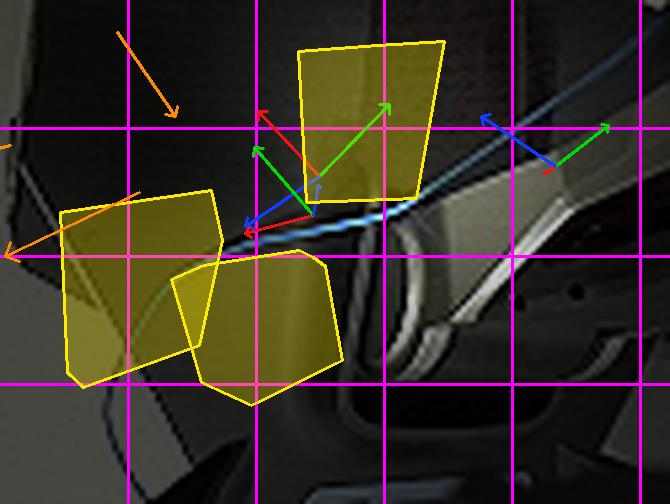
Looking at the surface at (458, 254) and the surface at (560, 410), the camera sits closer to the surface at (458, 254).
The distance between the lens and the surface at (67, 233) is 0.301 m.
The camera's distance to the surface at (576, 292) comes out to 0.234 m.
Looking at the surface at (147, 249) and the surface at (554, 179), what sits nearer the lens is the surface at (554, 179).
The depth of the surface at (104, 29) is 0.310 m.
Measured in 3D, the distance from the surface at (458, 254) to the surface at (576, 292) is 0.065 m.
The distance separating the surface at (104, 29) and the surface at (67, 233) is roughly 0.134 m.
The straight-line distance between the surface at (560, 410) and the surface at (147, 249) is 0.390 m.
